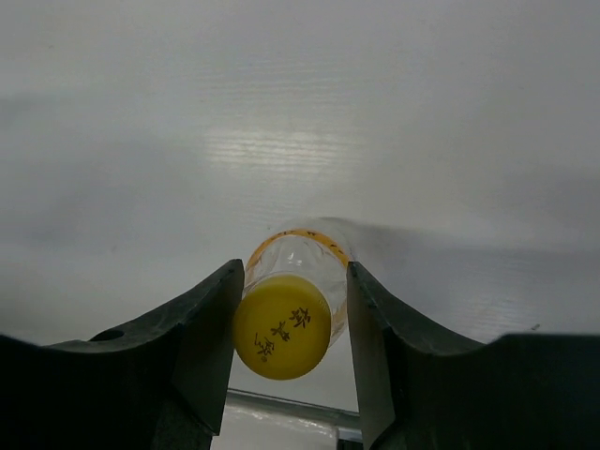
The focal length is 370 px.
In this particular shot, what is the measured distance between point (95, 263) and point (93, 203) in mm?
54

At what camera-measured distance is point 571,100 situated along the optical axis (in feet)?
0.710

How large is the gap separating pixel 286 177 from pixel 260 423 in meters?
0.196

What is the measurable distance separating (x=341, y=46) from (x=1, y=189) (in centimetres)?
34.0

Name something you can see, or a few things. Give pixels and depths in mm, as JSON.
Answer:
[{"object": "short orange-capped bottle", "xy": [286, 319], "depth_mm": 119}, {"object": "counter", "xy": [300, 112], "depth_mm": 261}]

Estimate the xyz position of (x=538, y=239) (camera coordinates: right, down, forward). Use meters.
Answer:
(0.145, 0.011, 0.230)

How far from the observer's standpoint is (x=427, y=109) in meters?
0.238

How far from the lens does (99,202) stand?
0.316 meters

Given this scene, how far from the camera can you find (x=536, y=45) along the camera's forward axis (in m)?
0.218

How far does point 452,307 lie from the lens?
24.8cm

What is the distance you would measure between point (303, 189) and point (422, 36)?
0.417 feet

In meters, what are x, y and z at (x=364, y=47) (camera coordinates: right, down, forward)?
(0.037, -0.117, 0.244)

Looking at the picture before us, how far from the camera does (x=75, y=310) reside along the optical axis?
338 millimetres

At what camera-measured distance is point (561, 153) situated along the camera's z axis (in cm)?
22.1

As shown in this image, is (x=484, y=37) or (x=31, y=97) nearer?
(x=484, y=37)

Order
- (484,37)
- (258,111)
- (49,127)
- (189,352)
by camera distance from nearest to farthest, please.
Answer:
(189,352), (484,37), (258,111), (49,127)

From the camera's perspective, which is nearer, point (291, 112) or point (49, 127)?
point (291, 112)

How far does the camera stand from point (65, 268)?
13.20 inches
